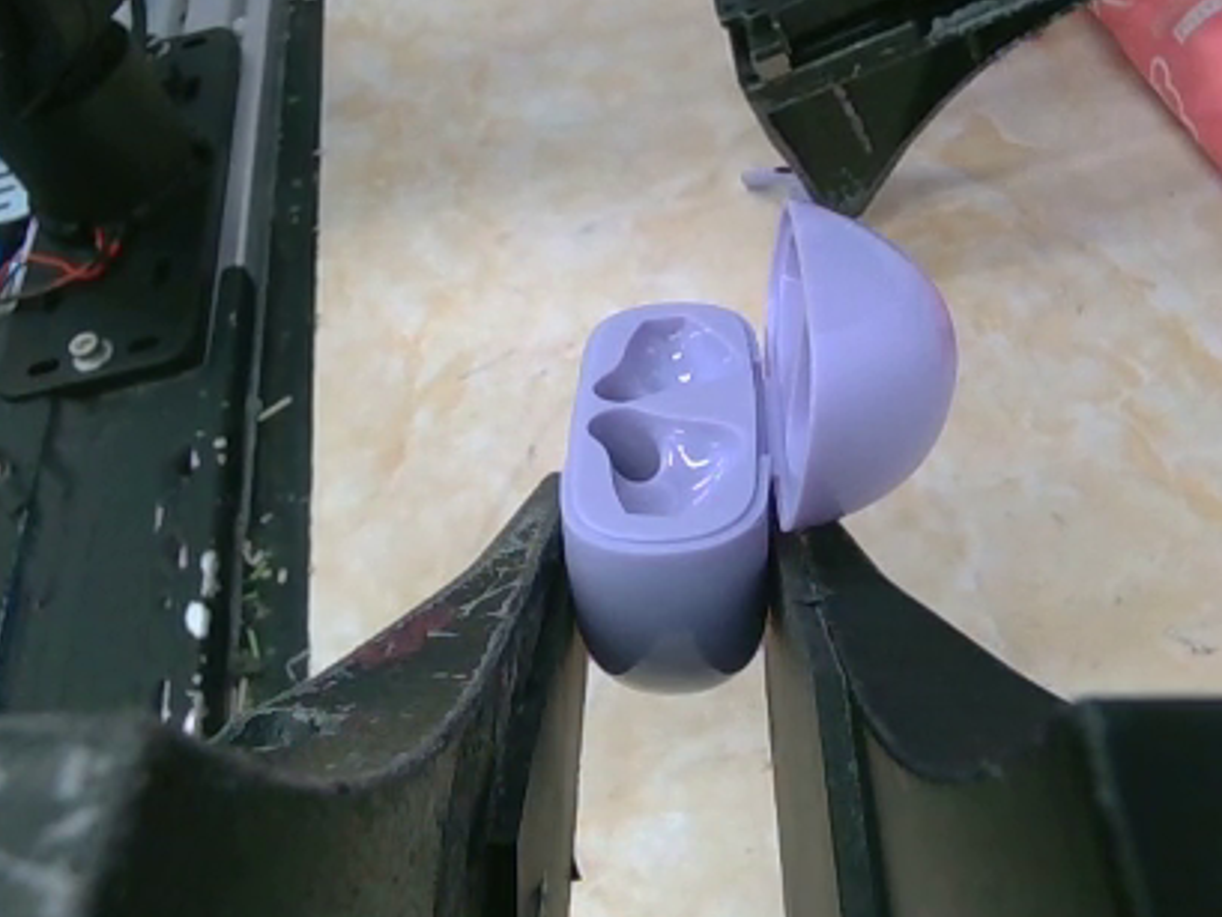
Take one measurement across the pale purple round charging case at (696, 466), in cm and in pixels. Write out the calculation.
Physical size ≈ 4.6 cm
Opposite edges: (577, 605), (888, 246)
Size in the image = sqrt((888 - 577)^2 + (605 - 246)^2) = 475 px
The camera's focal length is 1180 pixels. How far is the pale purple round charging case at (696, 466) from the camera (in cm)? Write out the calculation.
Distance = focal length * physical size / size in the image = 1180 * 4.6 / 475 = 11.4 cm
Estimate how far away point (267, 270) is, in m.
0.438
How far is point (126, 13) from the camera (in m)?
0.591
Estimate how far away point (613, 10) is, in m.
0.503
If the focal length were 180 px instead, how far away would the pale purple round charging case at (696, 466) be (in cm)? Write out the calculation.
Distance = focal length * physical size / size in the image = 180 * 4.6 / 475 = 1.7 cm
